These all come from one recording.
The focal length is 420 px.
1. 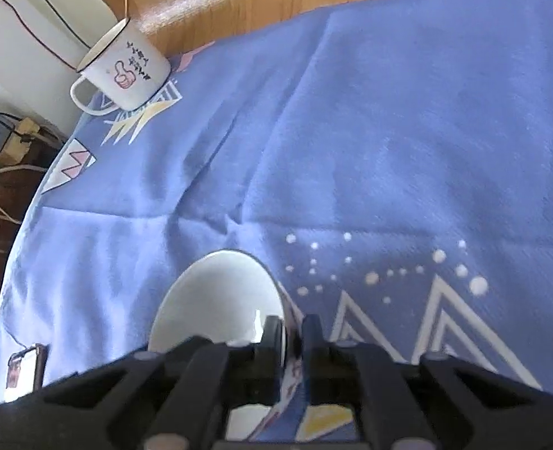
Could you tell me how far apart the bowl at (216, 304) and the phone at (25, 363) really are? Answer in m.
approximately 0.276 m

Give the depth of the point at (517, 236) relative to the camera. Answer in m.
approximately 0.158 m

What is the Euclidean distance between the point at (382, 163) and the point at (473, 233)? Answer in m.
approximately 0.069 m

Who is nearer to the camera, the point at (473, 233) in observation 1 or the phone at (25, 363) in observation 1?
the point at (473, 233) in observation 1

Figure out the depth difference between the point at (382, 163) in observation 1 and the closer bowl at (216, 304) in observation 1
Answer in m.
approximately 0.033 m

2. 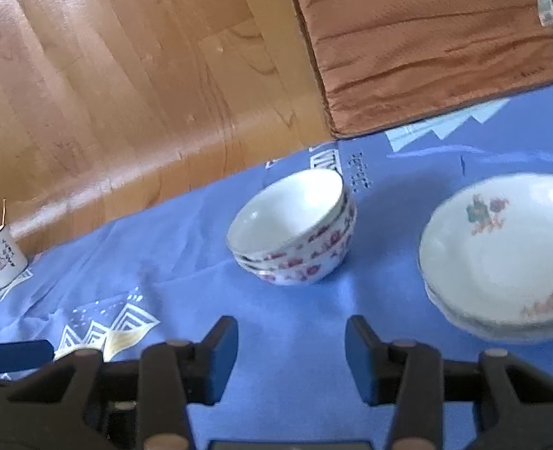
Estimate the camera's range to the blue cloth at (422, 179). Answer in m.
approximately 0.343 m

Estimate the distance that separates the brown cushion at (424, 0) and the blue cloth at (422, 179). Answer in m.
approximately 0.292 m

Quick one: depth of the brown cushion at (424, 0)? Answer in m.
approximately 0.469 m

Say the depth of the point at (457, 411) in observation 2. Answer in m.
approximately 0.154 m

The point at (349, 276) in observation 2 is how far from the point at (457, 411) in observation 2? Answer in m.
approximately 0.137 m

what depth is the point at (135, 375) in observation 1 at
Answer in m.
approximately 0.079 m

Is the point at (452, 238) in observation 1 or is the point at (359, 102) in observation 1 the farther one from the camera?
the point at (359, 102) in observation 1

